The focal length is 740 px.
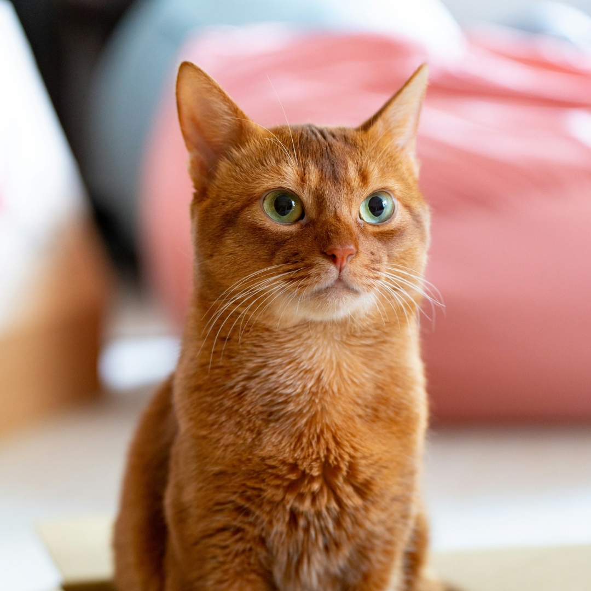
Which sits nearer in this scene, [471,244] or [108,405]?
[471,244]

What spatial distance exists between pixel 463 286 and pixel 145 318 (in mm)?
1924

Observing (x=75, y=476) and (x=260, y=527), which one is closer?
(x=260, y=527)

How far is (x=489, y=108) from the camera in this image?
2205mm

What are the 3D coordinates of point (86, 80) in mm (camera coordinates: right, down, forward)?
(-1172, -1205, 4180)

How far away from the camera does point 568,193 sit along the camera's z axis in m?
1.92

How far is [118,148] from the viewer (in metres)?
3.66

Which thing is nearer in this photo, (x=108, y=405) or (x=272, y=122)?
(x=272, y=122)

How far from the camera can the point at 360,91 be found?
2160mm

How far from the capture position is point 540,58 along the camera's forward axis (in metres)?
2.50

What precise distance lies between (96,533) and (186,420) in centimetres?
57

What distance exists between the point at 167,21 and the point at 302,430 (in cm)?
288

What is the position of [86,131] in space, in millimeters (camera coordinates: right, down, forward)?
(-1180, -927, 4199)

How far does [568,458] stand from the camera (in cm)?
207

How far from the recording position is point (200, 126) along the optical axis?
0.99m

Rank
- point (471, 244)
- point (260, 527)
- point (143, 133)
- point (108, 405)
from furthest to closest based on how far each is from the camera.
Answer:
point (143, 133), point (108, 405), point (471, 244), point (260, 527)

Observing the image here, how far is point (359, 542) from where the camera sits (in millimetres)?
960

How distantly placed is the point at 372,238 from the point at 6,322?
1507mm

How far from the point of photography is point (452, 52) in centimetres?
251

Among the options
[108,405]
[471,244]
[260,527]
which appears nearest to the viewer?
[260,527]

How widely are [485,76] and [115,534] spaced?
1.76 m

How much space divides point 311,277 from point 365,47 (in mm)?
1633

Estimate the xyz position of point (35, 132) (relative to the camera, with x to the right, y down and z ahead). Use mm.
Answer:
(-834, -523, 2393)
